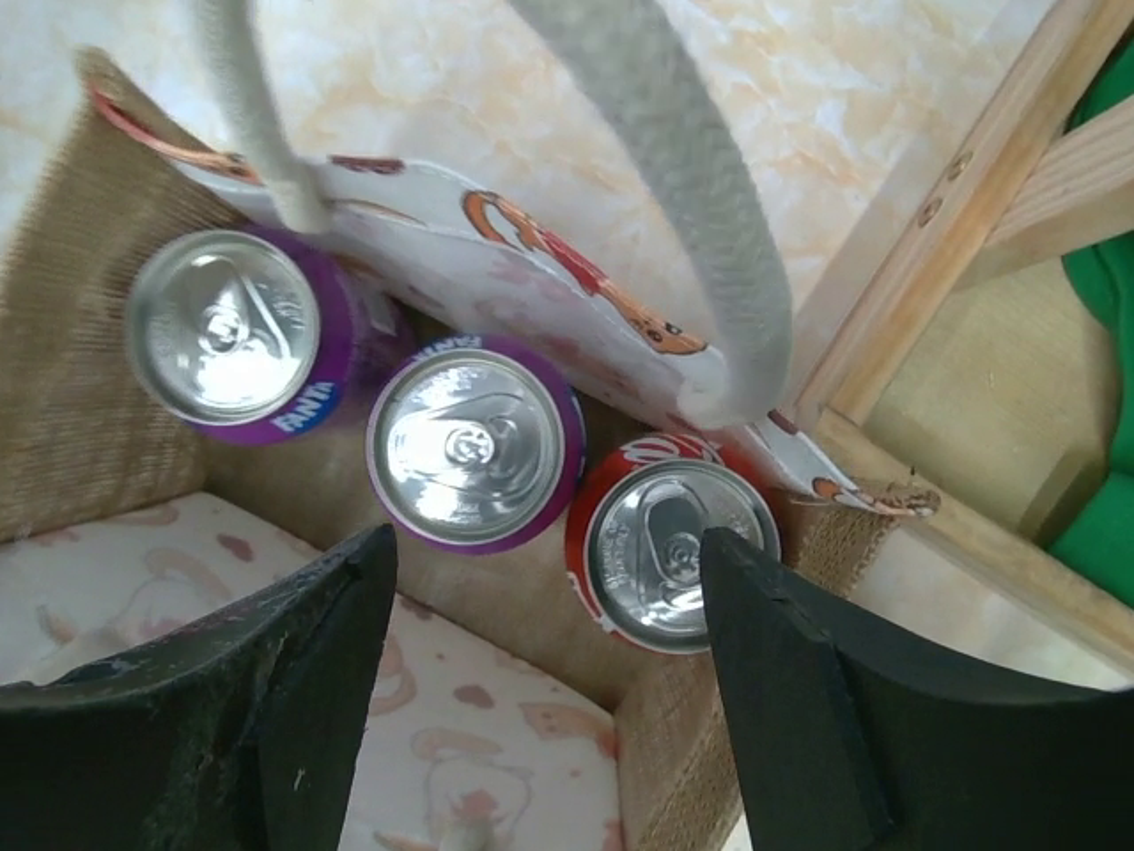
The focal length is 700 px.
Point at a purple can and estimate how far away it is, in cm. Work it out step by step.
Pixel: (473, 435)
Endpoints: (475, 335), (475, 554)
Apparent size = 554 - 335 = 219 px
True size ≈ 6.1 cm
Distance = focal length × true size / apparent size = 700 × 6.1 / 219 = 19.5 cm
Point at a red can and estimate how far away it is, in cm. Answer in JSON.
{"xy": [644, 509], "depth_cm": 19.1}
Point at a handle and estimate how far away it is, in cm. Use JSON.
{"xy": [621, 48], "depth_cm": 6.0}
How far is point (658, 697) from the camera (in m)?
0.253
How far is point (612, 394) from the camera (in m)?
0.270
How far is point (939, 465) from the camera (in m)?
0.299
